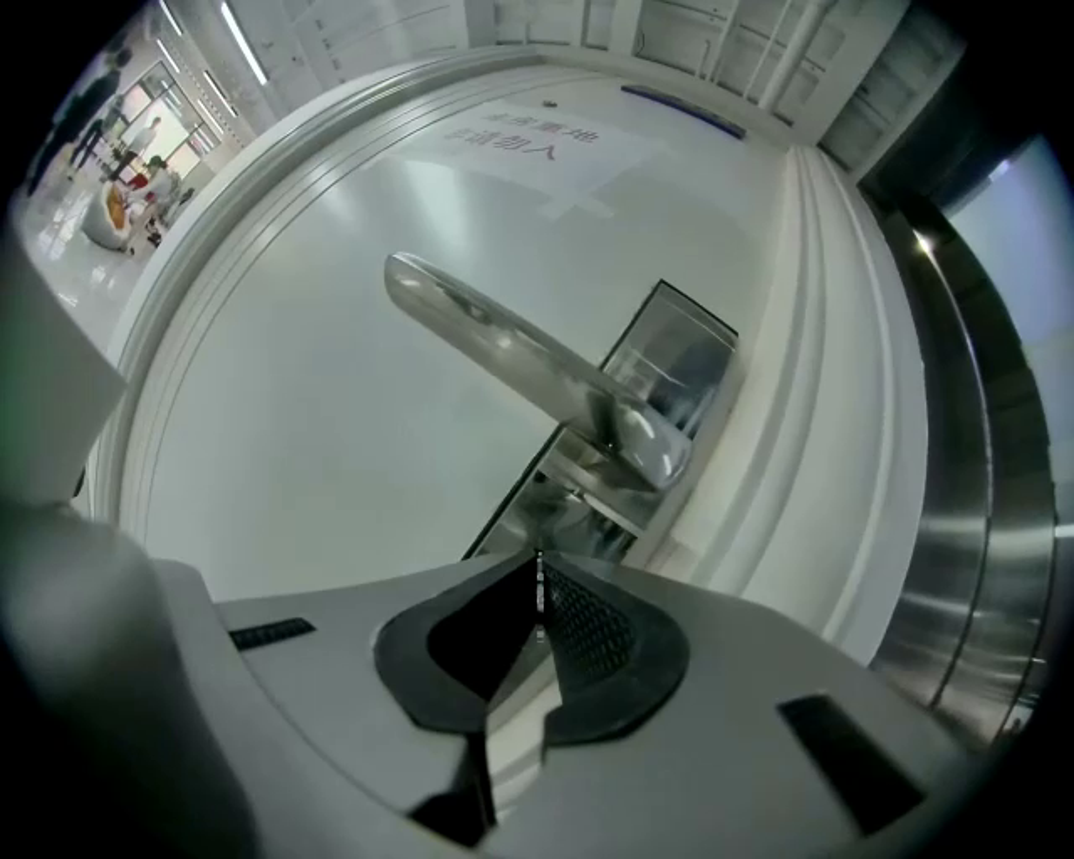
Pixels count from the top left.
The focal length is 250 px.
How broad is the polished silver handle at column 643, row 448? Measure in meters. 0.020
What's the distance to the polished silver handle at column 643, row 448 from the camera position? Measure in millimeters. 71
